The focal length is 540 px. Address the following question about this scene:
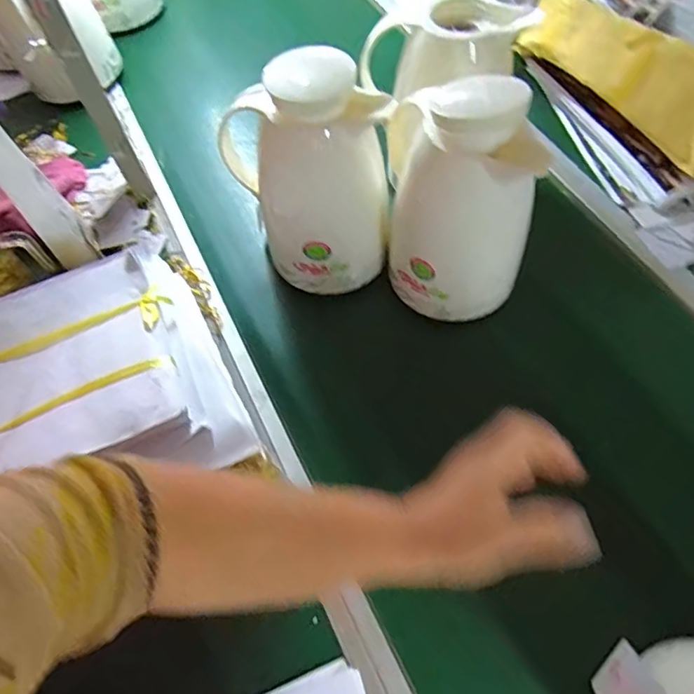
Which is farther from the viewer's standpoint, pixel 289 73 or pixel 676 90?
pixel 676 90

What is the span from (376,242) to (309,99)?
185mm

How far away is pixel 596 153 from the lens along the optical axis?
2.658 feet

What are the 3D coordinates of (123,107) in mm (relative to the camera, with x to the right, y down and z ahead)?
(-376, -402, 900)

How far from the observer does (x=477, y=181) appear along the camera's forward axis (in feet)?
1.74

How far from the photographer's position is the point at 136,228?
0.77 meters

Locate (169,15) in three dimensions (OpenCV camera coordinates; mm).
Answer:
(-357, -665, 1076)

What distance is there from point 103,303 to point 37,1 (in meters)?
0.32

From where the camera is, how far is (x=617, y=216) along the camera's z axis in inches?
29.17

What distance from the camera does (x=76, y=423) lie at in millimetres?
504

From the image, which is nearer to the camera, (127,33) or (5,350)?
(5,350)

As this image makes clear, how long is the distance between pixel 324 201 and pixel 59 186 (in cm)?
45.4

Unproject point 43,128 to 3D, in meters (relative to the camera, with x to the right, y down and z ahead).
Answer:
(-0.517, -0.371, 0.911)

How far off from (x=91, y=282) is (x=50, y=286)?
0.171 feet

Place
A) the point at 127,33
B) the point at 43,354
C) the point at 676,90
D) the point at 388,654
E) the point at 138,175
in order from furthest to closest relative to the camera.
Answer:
the point at 127,33 → the point at 138,175 → the point at 676,90 → the point at 43,354 → the point at 388,654

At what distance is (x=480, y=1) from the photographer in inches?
24.30

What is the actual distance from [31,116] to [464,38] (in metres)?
0.78

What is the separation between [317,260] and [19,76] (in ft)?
2.44

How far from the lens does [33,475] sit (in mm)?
303

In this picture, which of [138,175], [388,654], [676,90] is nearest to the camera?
[388,654]

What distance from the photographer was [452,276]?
2.003 feet

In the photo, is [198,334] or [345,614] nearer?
[345,614]

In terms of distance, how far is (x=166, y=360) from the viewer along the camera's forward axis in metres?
0.53
